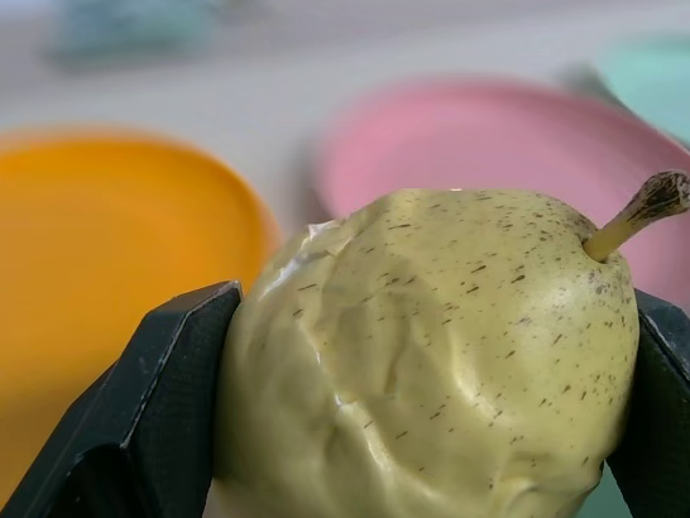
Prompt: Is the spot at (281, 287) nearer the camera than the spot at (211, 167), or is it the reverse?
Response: The spot at (281, 287)

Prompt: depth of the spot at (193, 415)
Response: 74 mm

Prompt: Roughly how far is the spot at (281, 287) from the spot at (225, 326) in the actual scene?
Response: 15 mm

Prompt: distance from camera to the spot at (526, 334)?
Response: 66 mm

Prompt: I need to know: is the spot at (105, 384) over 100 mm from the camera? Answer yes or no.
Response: No

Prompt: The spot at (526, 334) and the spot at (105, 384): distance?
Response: 55 mm

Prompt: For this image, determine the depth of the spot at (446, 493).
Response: 62 mm

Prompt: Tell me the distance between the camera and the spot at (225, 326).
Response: 88 mm

